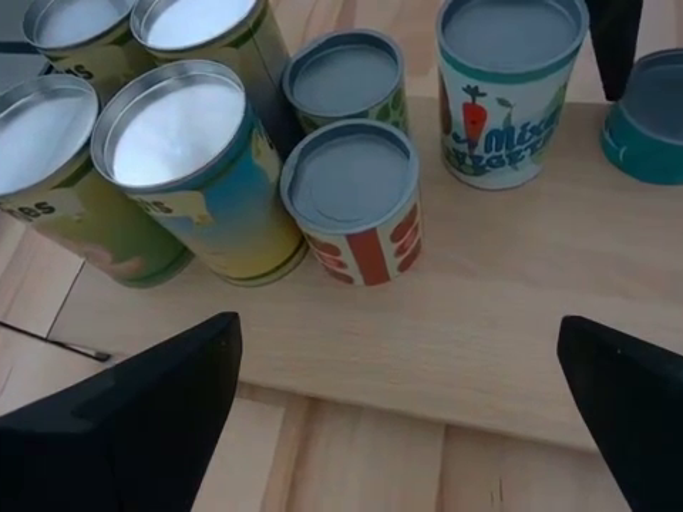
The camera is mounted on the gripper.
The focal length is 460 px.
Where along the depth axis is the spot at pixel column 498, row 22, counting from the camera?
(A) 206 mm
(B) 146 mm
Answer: A
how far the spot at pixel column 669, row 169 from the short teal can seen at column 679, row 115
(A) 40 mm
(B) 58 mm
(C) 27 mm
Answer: C
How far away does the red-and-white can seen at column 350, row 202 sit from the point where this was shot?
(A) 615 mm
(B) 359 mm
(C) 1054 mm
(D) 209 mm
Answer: D
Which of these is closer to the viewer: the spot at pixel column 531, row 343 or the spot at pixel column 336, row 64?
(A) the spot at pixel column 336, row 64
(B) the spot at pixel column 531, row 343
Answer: B
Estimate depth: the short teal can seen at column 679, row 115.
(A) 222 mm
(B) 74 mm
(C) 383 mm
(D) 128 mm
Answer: A
